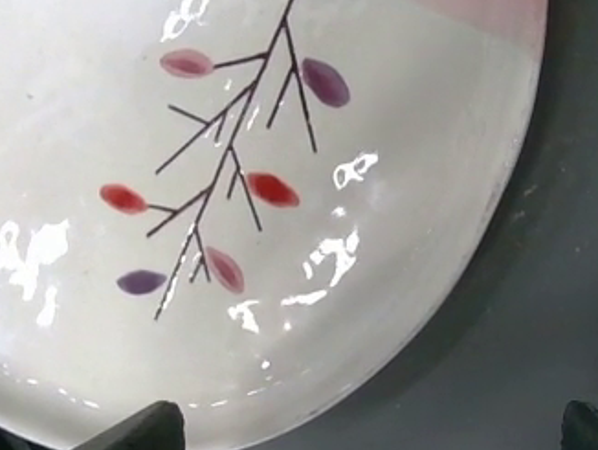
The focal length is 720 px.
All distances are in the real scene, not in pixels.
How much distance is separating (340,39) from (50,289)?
9.9 centimetres

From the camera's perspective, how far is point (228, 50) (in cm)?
16.8

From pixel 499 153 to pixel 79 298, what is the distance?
112 millimetres

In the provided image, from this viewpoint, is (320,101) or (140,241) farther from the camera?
(140,241)

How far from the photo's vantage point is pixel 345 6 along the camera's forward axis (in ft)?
0.514

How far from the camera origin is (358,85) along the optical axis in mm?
157

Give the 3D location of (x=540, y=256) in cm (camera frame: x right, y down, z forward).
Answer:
(5.2, 0.7, 15.0)

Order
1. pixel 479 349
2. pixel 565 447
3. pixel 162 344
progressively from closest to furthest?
1. pixel 565 447
2. pixel 479 349
3. pixel 162 344

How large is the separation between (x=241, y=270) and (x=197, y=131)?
3.3 centimetres

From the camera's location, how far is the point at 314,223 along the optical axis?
16.3cm

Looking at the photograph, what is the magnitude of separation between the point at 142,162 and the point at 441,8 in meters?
0.078

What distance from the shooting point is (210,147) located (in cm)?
17.2

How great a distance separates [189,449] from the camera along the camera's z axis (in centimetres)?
17.4

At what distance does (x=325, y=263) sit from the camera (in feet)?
0.533

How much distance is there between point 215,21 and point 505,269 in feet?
0.277

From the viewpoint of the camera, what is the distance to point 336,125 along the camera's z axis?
0.159 meters

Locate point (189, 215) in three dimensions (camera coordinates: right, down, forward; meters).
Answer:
(-0.025, -0.002, 0.176)

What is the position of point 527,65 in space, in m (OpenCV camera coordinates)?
(0.045, -0.031, 0.140)

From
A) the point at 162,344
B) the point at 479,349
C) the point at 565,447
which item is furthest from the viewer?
the point at 162,344

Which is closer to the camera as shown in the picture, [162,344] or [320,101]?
[320,101]

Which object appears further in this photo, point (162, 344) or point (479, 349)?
point (162, 344)

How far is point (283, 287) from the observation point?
16.7 cm

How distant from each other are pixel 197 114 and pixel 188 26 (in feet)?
0.063
